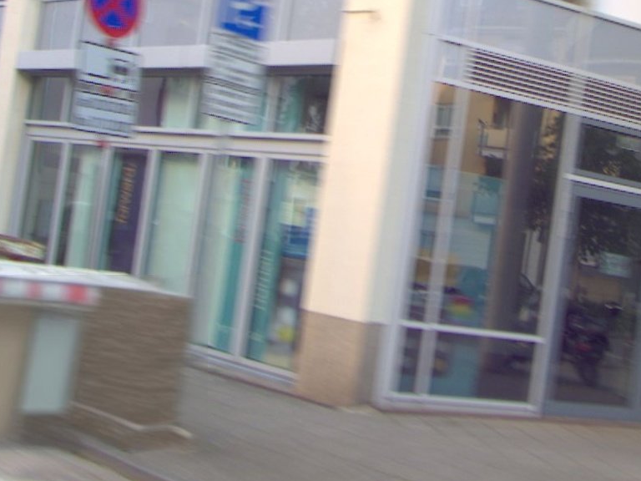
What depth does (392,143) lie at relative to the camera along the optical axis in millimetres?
7448

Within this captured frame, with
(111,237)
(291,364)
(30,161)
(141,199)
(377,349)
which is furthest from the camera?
(111,237)

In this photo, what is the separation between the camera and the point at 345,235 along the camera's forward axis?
7.63 m

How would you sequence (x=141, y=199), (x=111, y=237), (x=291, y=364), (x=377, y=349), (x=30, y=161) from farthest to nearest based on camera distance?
1. (x=111, y=237)
2. (x=30, y=161)
3. (x=141, y=199)
4. (x=291, y=364)
5. (x=377, y=349)

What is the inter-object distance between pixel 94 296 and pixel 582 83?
16.9 feet

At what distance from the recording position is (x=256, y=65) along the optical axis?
581cm

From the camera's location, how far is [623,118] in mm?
8196

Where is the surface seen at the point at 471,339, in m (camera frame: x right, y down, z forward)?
(1.52, 0.94, 8.07)

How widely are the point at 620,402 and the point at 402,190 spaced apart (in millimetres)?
3933

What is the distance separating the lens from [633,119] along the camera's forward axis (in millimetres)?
8254

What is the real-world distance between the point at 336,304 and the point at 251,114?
7.70 ft

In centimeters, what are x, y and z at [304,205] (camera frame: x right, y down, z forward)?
(-15, -33, 838)

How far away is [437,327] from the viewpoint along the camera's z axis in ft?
25.8

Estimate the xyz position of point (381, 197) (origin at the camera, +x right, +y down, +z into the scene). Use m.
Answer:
(0.56, -0.38, 7.44)

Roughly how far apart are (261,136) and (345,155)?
1.39 metres

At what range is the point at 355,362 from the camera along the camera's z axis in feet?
24.4

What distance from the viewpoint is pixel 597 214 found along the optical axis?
2029 centimetres

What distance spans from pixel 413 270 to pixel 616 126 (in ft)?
9.22

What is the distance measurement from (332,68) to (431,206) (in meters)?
1.69

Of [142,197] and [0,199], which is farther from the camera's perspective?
[0,199]

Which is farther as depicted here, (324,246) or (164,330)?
(164,330)

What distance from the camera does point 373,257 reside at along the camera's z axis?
24.4 feet

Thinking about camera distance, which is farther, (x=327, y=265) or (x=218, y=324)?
(x=218, y=324)
